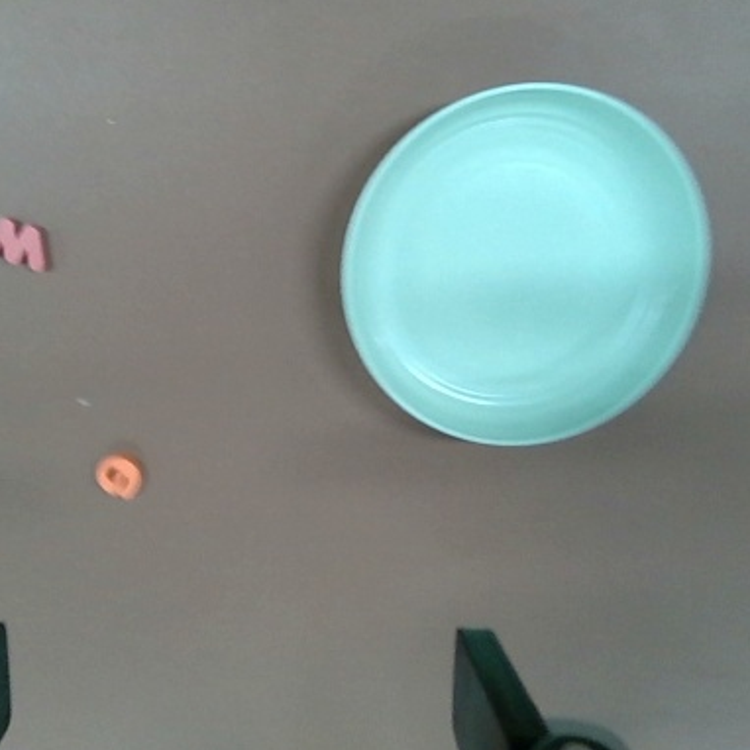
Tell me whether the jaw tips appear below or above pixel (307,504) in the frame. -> Below
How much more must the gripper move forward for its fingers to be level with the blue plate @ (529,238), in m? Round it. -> 0.28 metres
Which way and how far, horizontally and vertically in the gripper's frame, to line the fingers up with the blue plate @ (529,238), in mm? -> Right: 150 millimetres, then up: 102 millimetres
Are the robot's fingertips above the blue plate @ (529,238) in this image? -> No
